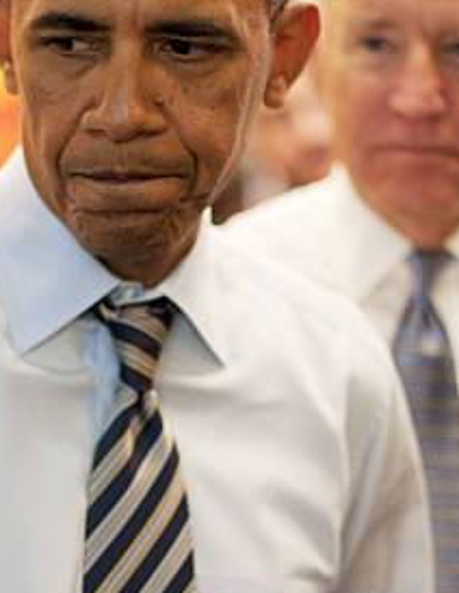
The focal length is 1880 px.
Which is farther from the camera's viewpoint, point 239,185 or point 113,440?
point 239,185

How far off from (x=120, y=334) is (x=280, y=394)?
0.15 meters

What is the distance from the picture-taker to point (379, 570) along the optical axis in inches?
58.8

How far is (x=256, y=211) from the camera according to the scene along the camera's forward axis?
165cm

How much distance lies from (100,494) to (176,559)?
2.9 inches

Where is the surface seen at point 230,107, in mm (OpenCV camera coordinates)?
(0, -130, 1312)

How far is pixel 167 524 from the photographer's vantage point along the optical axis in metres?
1.33

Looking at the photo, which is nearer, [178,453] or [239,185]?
[178,453]

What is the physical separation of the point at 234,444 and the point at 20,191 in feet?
0.80

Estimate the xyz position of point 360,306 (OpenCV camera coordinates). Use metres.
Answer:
(0.11, 0.01, 1.58)

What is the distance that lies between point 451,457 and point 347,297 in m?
0.16

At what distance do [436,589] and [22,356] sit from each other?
429 mm

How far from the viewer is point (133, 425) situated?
52.3 inches

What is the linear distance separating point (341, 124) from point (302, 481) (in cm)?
35

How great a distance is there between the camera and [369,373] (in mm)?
1480

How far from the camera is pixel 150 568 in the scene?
51.8 inches

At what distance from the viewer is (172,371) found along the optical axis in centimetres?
138

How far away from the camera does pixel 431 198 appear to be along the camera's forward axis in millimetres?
1609

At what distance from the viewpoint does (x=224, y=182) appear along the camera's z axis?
1.37 m

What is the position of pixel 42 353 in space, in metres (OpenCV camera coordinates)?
(-0.13, 0.04, 1.32)
